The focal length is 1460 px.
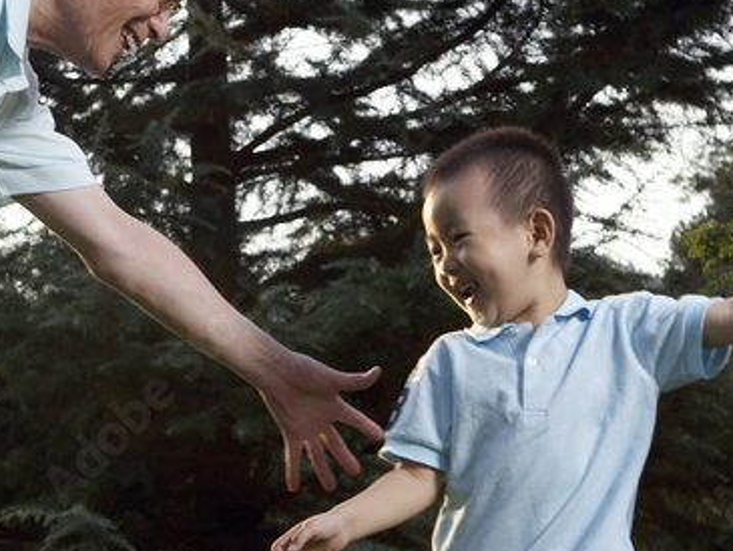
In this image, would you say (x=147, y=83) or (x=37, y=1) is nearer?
(x=37, y=1)

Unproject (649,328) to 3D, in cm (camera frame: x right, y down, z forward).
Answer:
(55, 11, 287)

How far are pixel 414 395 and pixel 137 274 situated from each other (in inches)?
23.5

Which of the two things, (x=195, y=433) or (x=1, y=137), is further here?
(x=195, y=433)

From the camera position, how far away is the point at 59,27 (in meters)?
2.63

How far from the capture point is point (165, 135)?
8.87 m

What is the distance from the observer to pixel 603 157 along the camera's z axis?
9.58 meters

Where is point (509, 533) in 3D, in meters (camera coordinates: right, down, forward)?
(0.26, 0.48, 2.69)

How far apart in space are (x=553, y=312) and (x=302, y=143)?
702cm

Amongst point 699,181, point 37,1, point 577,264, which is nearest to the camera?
point 37,1

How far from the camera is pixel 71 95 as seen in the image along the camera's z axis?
9.56m

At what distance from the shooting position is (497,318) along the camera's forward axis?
2962mm

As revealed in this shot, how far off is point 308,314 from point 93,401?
1431 millimetres

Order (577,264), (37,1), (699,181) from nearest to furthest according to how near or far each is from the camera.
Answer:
1. (37,1)
2. (577,264)
3. (699,181)

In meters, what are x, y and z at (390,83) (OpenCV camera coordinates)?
(0.15, -1.23, 9.58)

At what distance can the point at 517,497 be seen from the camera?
2717 millimetres

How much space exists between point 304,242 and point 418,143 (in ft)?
3.43

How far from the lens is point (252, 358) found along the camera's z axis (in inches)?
110

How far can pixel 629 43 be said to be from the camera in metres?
9.16

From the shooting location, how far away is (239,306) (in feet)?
28.8

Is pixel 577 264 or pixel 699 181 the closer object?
pixel 577 264

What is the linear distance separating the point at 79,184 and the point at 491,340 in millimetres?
872

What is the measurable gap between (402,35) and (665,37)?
5.32 feet
